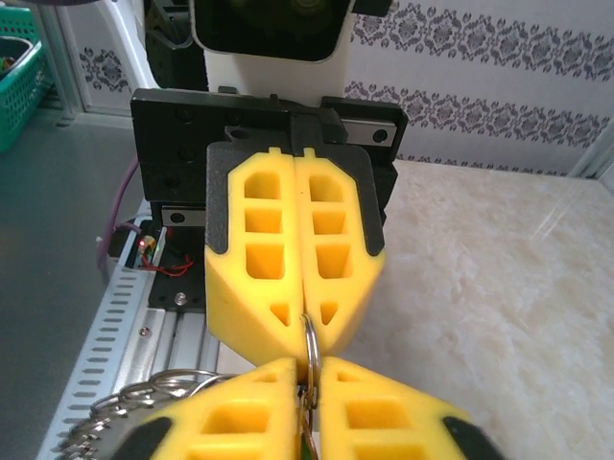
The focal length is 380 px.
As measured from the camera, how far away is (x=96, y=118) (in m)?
0.64

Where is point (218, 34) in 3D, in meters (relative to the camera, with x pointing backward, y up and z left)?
(-0.116, 0.062, 0.027)

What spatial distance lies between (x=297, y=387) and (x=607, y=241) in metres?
0.73

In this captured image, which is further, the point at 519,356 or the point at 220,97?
the point at 519,356

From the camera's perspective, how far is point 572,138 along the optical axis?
0.76 meters

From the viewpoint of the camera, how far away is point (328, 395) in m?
0.07

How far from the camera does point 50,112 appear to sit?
63.3 centimetres

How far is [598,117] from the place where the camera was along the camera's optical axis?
28.72 inches

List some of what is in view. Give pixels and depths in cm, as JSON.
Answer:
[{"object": "green basket", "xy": [17, 77], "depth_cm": 50.5}]

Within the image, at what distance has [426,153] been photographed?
2.524 ft

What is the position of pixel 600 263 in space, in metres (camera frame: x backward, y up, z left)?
(-0.569, -0.044, -0.447)

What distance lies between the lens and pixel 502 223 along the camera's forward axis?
603mm

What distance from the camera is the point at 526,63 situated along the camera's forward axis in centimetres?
64.9

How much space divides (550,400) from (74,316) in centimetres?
50.5

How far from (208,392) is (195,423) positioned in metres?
0.01

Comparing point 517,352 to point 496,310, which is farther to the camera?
point 496,310

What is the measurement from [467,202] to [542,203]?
0.15 metres
